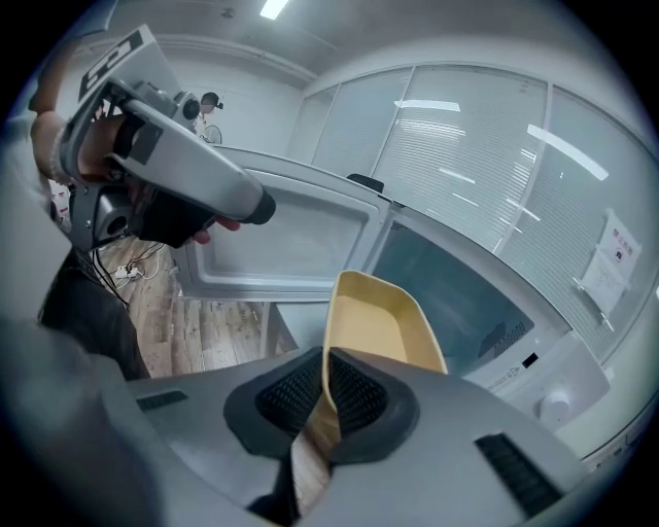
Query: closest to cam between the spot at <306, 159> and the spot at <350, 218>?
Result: spot at <350, 218>
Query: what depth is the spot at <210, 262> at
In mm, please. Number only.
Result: 211
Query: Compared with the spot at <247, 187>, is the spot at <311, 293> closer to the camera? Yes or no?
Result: No
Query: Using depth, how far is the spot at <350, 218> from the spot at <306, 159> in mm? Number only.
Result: 2284
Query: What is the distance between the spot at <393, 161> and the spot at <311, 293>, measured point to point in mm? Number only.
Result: 1262
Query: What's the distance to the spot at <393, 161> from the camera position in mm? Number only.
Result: 1021
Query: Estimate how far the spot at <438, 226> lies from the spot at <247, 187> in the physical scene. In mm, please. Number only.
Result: 251
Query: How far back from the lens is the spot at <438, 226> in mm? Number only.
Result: 206
